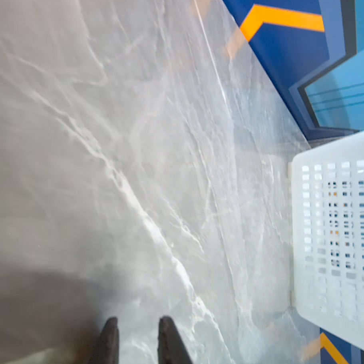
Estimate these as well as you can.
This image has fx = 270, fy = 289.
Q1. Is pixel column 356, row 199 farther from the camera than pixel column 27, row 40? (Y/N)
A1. Y

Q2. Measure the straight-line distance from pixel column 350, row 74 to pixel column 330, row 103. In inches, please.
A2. 3.6 inches

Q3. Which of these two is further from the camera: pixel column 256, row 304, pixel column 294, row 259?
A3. pixel column 294, row 259

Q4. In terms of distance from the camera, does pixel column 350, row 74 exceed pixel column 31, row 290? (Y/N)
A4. Y

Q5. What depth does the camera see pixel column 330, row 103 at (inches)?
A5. 19.4 inches

